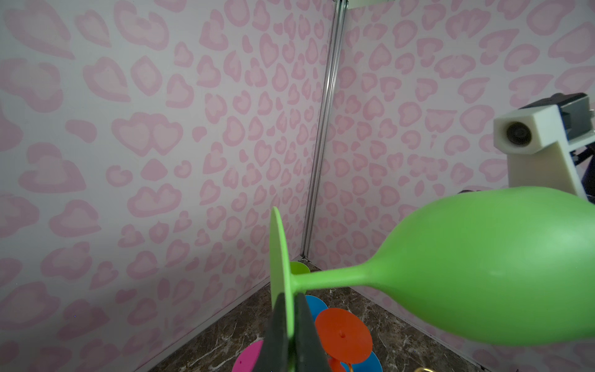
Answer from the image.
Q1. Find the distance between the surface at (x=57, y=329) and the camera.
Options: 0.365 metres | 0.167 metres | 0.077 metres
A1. 0.365 metres

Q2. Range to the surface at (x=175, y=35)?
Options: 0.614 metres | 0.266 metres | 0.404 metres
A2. 0.404 metres

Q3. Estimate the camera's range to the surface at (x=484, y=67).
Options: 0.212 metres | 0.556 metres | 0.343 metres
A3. 0.556 metres

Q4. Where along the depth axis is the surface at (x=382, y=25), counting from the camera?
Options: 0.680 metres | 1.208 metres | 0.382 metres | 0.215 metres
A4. 0.680 metres

